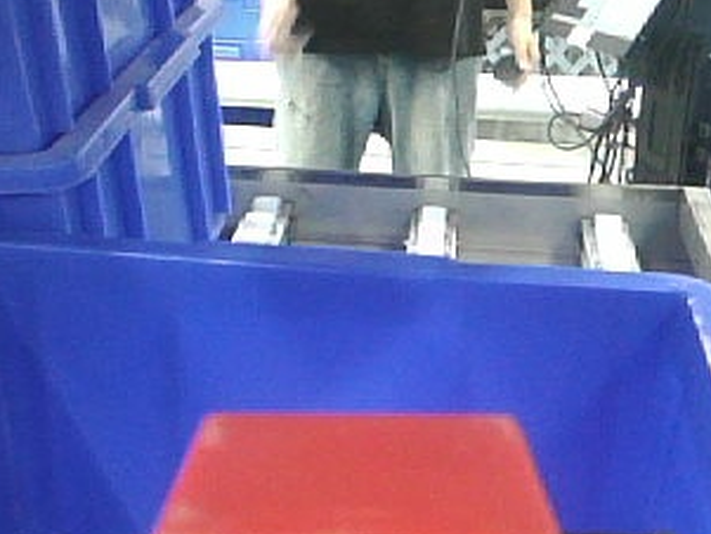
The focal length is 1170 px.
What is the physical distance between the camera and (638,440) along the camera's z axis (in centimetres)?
52.2

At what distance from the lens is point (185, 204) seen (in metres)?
0.793

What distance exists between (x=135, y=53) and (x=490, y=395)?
0.313 m

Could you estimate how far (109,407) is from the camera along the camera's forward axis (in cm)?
56.1

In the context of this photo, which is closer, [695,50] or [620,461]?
[620,461]

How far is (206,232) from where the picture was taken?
820mm

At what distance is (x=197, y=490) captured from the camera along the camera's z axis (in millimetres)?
107

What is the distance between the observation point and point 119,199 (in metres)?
0.634

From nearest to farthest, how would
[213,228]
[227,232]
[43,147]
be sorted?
[43,147] < [213,228] < [227,232]

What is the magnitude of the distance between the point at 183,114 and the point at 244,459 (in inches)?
26.30

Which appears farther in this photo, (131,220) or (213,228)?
(213,228)

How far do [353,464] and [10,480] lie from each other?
0.500 m

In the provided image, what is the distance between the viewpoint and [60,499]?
585 mm

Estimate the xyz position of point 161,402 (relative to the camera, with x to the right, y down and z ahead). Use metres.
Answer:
(-0.092, 0.065, 0.557)

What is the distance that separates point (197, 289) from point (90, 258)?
0.163 ft

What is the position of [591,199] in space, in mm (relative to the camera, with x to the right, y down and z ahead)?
(207, -59, 1027)

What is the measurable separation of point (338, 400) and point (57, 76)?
0.200 meters

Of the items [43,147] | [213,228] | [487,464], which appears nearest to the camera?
[487,464]

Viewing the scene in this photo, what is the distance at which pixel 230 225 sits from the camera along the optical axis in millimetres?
1002

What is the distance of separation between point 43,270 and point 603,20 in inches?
45.74

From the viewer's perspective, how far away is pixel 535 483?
0.112 meters

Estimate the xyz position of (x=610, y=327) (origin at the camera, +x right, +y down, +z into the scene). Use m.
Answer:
(0.113, 0.027, 0.516)

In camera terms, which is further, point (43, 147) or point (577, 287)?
point (43, 147)
